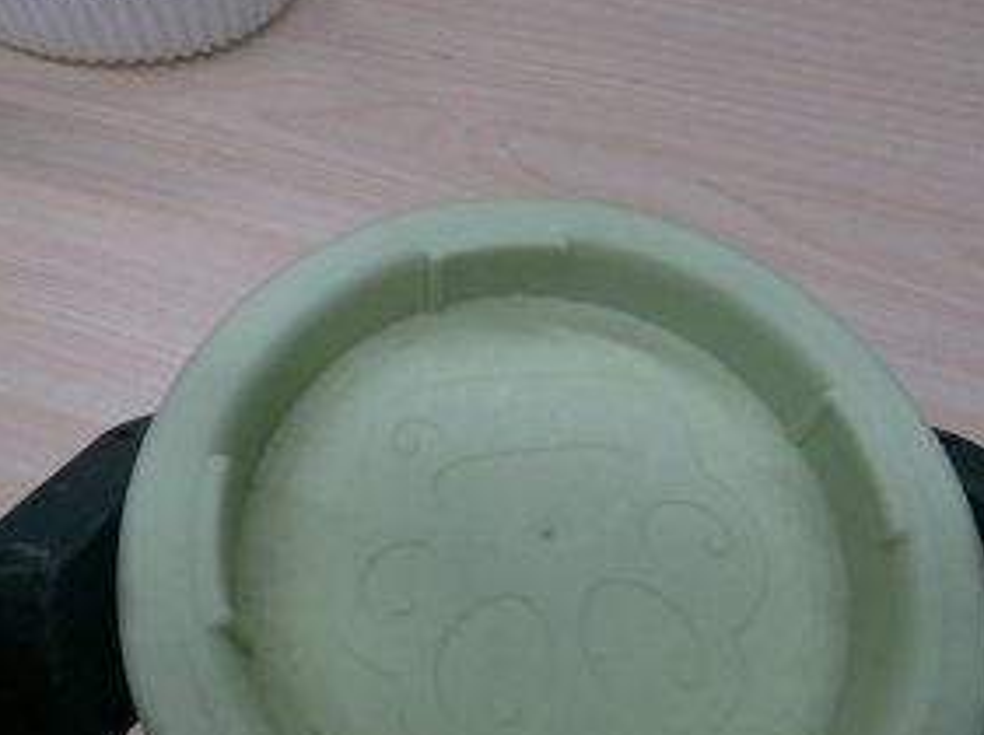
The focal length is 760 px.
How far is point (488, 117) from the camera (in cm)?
27.8
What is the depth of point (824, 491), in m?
0.074
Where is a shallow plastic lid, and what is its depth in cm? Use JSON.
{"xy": [551, 558], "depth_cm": 7.1}
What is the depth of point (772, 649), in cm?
6.8
